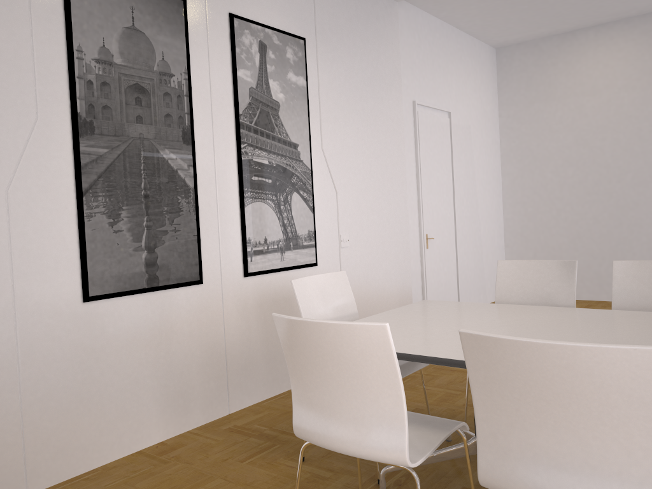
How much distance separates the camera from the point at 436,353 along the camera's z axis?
82.7 inches

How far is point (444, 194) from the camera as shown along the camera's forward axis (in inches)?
257

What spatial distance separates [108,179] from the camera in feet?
10.0

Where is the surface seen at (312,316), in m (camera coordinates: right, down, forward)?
(-0.07, 0.44, 2.99)

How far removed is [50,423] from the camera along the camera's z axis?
279 cm

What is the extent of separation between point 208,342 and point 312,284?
3.02ft

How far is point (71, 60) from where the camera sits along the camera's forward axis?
2.91 metres

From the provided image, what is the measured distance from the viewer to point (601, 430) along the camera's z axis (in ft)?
4.48

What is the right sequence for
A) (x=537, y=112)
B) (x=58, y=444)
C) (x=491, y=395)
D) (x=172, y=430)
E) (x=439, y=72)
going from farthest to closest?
(x=537, y=112) > (x=439, y=72) > (x=172, y=430) > (x=58, y=444) > (x=491, y=395)

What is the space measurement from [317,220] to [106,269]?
1.84m

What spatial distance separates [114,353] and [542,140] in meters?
6.38

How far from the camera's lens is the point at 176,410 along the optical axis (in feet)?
11.1

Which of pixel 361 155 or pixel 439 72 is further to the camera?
pixel 439 72

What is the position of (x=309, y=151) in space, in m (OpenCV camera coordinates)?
(-0.13, -0.63, 4.38)

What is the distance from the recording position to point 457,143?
688 centimetres

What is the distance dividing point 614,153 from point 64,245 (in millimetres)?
6579

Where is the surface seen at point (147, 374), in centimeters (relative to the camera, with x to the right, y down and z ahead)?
(-102, 81, 322)

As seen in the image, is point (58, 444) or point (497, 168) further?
point (497, 168)

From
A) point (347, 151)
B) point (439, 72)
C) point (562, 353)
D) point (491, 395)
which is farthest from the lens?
point (439, 72)

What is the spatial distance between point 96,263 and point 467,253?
503 cm

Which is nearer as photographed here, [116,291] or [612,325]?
[612,325]

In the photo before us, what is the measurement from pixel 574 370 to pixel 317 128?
342cm

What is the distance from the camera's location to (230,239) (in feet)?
12.3
